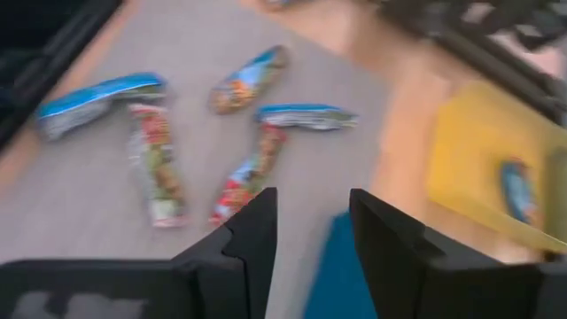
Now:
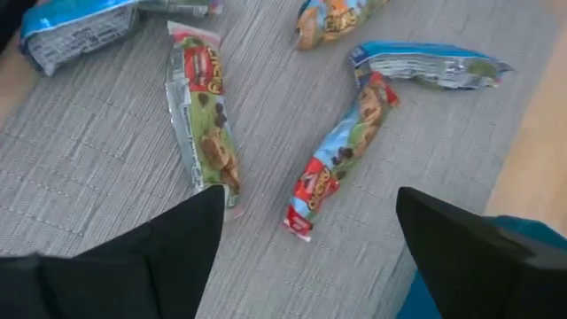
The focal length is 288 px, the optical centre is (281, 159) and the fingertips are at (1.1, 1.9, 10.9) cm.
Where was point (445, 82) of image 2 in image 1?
[316, 126]
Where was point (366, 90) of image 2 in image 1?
[263, 135]
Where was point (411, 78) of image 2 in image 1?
[293, 125]
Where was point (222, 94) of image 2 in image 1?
[170, 144]
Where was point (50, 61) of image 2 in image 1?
[55, 131]
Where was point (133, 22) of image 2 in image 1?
[109, 106]
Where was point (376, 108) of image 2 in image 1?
[271, 145]
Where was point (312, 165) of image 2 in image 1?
[229, 183]
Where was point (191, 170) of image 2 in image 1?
[148, 191]
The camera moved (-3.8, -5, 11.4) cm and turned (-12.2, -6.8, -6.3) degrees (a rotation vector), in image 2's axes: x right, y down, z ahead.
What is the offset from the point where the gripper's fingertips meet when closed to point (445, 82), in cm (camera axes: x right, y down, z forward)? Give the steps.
Match in image 1: (316, 126)
Lens distortion: small
Without the rotation = (316, 126) rotated by (12.2, 6.8, 6.3) degrees = (361, 66)
Shift in x = 361 - 445 = -84 px
Pixels from centre = 361 - 281 = 80 px
Depth = (focal length * move right - pixels from centre * move ahead) / shift = (288 * (-3.8) - 80 * 11.4) / (-84) = (-1094.4 - 912) / (-84) = -2006.4 / (-84) = 23.9 cm
Right of the camera = (x - centre x) * depth / focal length = (445 - 281) * 23.9 / 288 = 13.6 cm
Down from the camera = (y - centre y) * depth / focal length = (82 - 159) * 23.9 / 288 = -6.4 cm
From the fingertips = (right, down, depth) - fingertips = (13.6, -6.4, 23.9) - (1.1, 1.9, 10.9) = (12.5, -8.3, 13.0) cm
If I closed now, would that point be between the fingertips? no
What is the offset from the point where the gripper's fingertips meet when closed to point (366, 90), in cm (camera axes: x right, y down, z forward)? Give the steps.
Match in image 1: (263, 135)
Lens distortion: small
Without the rotation = (263, 135) rotated by (12.2, 6.8, 6.3) degrees = (304, 71)
Shift in x = 304 - 366 = -62 px
Pixels from centre = 304 - 281 = 23 px
Depth = (focal length * move right - pixels from centre * move ahead) / shift = (288 * (-3.8) - 23 * 11.4) / (-62) = (-1094.4 - 262.2) / (-62) = -1356.6 / (-62) = 21.9 cm
Right of the camera = (x - centre x) * depth / focal length = (366 - 281) * 21.9 / 288 = 6.5 cm
Down from the camera = (y - centre y) * depth / focal length = (90 - 159) * 21.9 / 288 = -5.2 cm
From the fingertips = (right, down, depth) - fingertips = (6.5, -5.2, 21.9) - (1.1, 1.9, 10.9) = (5.4, -7.1, 11.0) cm
If I closed now, would that point be between the fingertips? no
